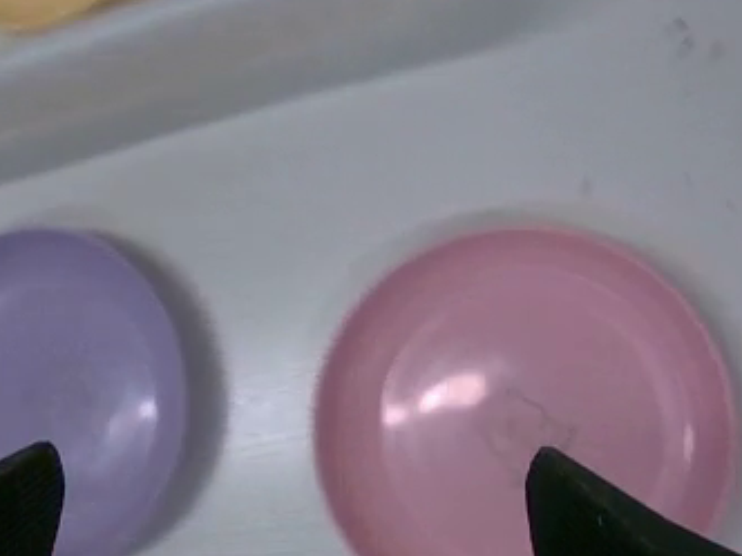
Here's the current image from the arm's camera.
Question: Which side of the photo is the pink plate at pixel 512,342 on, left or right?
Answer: right

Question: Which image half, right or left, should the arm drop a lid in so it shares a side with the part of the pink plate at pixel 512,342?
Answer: right

